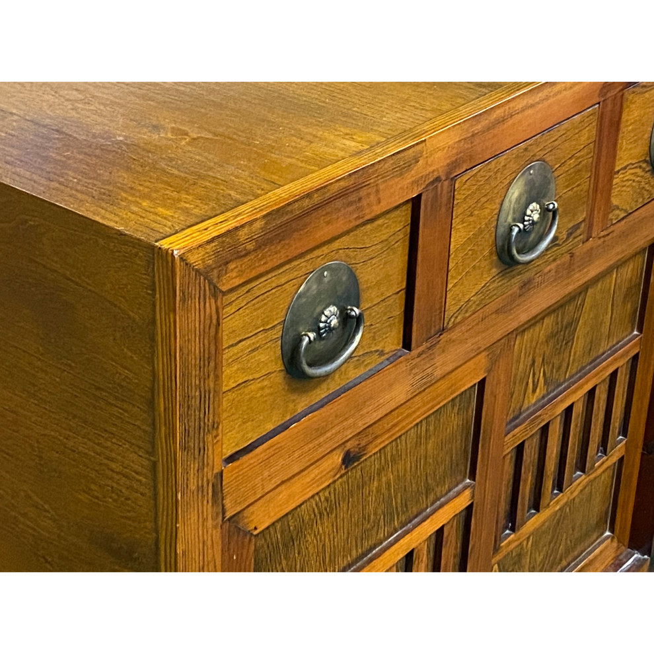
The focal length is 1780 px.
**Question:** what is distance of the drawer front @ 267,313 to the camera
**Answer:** The drawer front @ 267,313 sits about 44.2 inches away.

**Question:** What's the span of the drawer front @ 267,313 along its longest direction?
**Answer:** Somewhere around 7.4 inches.

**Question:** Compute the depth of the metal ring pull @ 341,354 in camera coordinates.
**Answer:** It's 47.2 inches away.

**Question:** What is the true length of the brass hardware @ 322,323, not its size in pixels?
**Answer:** I'd say 3.2 inches.

